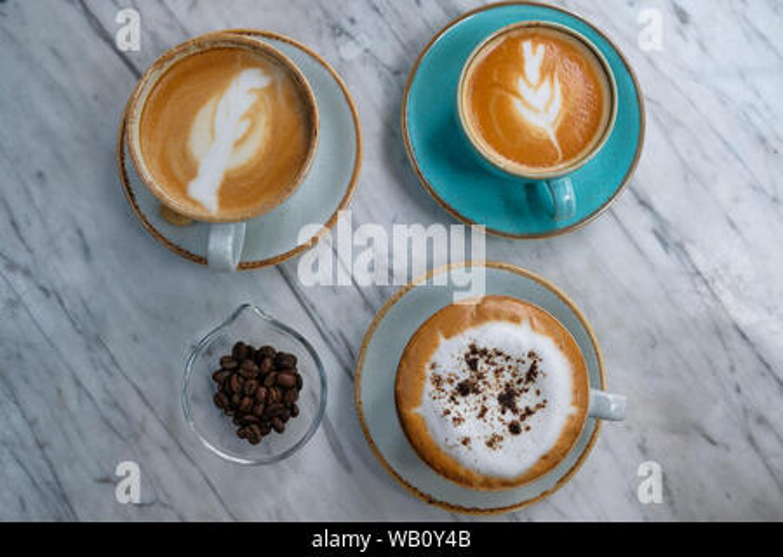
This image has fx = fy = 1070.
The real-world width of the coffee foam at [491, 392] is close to 111 mm.
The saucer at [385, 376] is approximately 156 mm in width.
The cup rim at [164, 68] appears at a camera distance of 615 mm.
